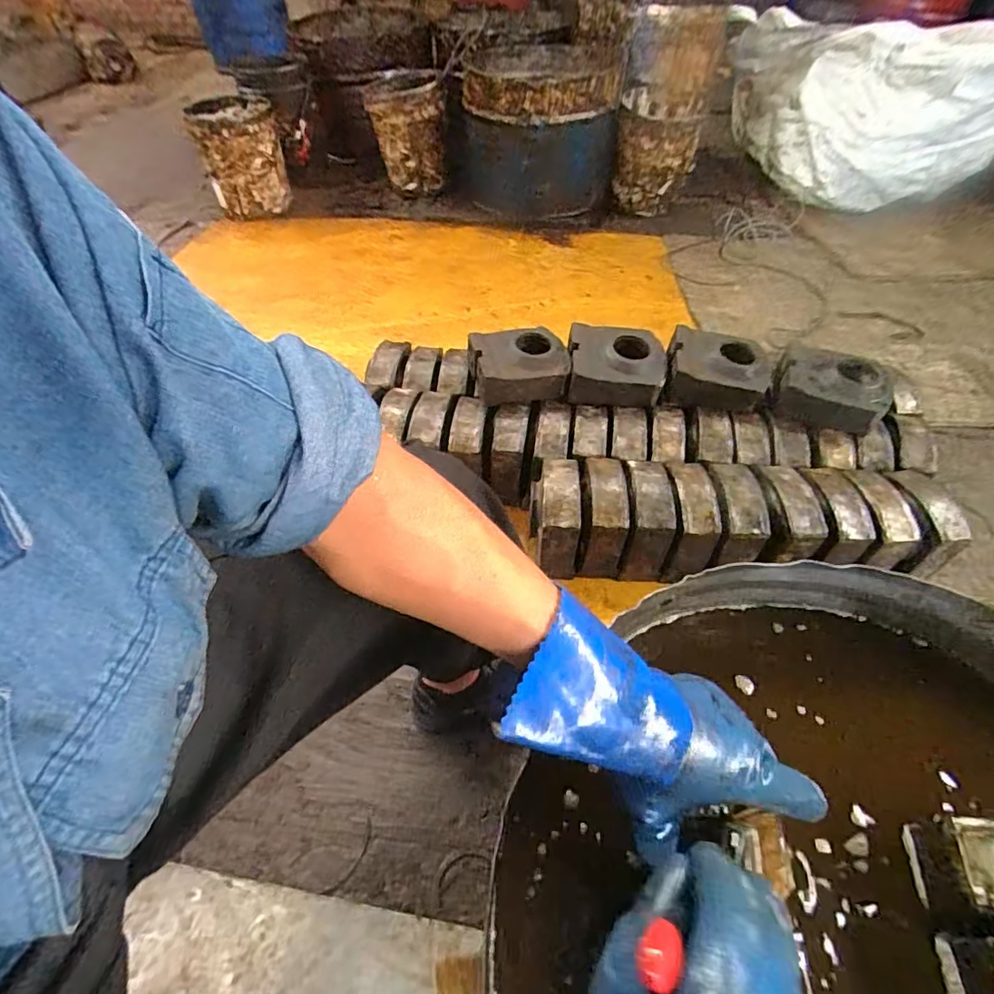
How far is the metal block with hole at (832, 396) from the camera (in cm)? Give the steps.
Opposite edges: (774, 381), (893, 401)
True size ≈ 23.4 cm
Size in pixels = √((893 − 774)² + (401 − 381)²) = 121 px
Focal length ≈ 530 px
Depth = focal length × true size ÷ size in pixels = 530 × 23.4 ÷ 121 = 102.5 cm
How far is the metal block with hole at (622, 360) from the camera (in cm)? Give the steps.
Opposite edges: (570, 366), (666, 366)
True size ≈ 19.3 cm
Size in pixels = 666 − 570 = 96 px
Depth = focal length × true size ÷ size in pixels = 530 × 19.3 ÷ 96 = 106.6 cm
